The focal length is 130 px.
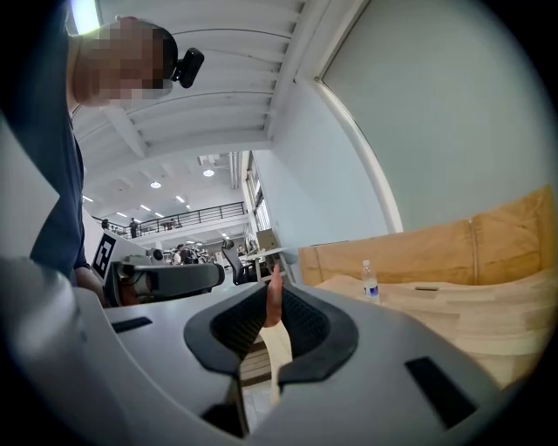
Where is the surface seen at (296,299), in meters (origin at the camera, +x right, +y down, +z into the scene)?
(0.013, 0.057, 0.084)

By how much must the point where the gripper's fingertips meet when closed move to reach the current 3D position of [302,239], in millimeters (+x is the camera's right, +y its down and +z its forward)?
(343, 224, 1687)

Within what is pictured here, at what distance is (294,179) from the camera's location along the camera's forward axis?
164.5 cm

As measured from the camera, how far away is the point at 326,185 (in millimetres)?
1108

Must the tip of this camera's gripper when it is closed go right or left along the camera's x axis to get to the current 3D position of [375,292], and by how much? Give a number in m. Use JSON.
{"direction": "right", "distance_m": 0.432}

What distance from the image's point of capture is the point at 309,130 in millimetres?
1131

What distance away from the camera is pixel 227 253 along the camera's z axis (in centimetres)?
217.7

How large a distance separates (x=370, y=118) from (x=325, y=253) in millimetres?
1210

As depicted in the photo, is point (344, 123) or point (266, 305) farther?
point (344, 123)

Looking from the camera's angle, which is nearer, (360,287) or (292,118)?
(360,287)

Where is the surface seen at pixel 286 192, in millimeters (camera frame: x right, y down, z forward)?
(130, -415, 1975)

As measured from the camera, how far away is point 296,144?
1401 millimetres

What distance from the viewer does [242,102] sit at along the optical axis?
138.8 cm

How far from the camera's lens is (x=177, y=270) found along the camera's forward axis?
11.4 centimetres

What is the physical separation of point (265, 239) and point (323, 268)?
66.80 inches

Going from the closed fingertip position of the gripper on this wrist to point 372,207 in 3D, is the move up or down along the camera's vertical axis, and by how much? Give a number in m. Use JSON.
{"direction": "up", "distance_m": 0.126}

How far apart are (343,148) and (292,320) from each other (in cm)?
105.9

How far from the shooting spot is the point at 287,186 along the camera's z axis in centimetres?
189.8

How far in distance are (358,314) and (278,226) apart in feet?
8.654

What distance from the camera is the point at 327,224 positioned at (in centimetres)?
121.1

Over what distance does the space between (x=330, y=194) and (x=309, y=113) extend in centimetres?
82.2

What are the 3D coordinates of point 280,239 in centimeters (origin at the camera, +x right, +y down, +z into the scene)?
(5.1, 44.0, 275.6)

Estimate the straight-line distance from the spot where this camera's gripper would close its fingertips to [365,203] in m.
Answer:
0.901

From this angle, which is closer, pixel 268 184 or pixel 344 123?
pixel 344 123

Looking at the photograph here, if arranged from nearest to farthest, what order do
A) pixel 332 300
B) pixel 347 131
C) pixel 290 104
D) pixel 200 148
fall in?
1. pixel 332 300
2. pixel 347 131
3. pixel 290 104
4. pixel 200 148

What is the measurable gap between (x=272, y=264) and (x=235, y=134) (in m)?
2.537

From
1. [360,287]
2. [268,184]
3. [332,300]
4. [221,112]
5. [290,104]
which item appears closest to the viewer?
[332,300]
